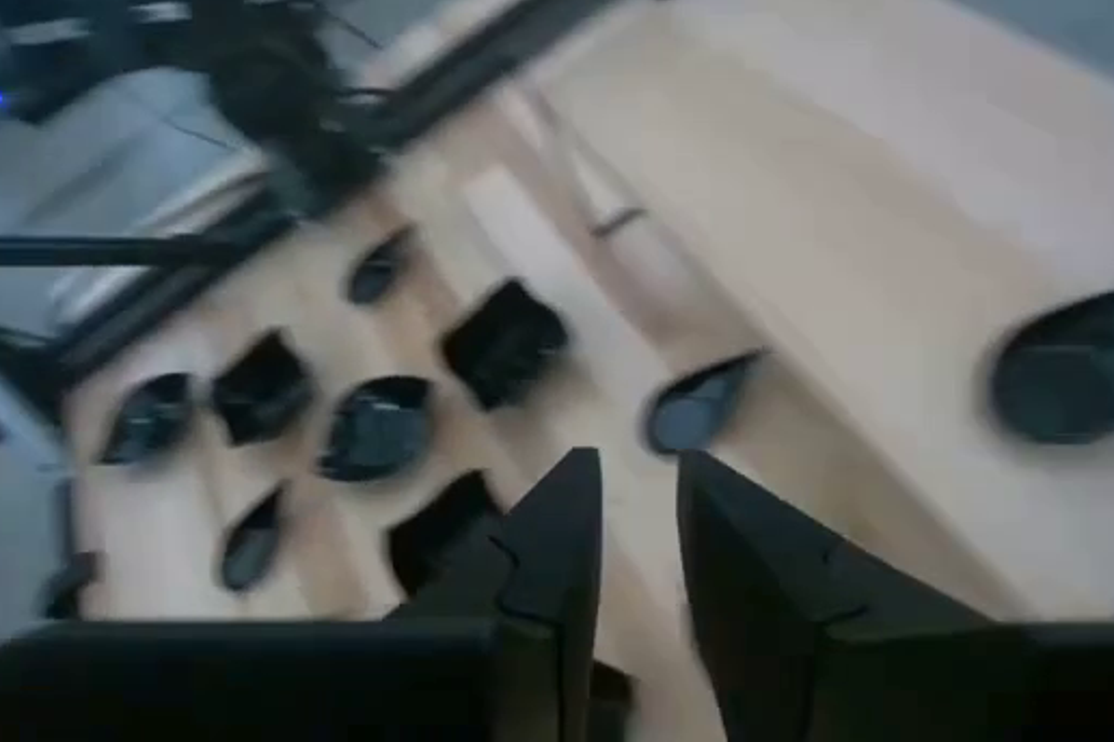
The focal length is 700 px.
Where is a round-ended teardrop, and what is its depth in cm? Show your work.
Location: (689, 410)
Endpoints: (684, 378), (726, 420)
Apparent size = sqrt((726 - 684)**2 + (420 - 378)**2) = 59 px
Real size ~ 4.1 cm
Depth = focal length * real size / apparent size = 700 * 4.1 / 59 = 48.6 cm
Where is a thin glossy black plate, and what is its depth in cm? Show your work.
Location: (253, 540)
Endpoints: (235, 591), (267, 495)
Apparent size = sqrt((267 - 235)**2 + (591 - 495)**2) = 101 px
Real size ~ 7.6 cm
Depth = focal length * real size / apparent size = 700 * 7.6 / 101 = 52.7 cm
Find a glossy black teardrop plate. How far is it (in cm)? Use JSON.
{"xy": [1093, 361], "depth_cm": 24.6}
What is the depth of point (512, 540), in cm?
7.3
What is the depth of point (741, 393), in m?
0.463
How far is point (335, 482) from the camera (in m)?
0.521
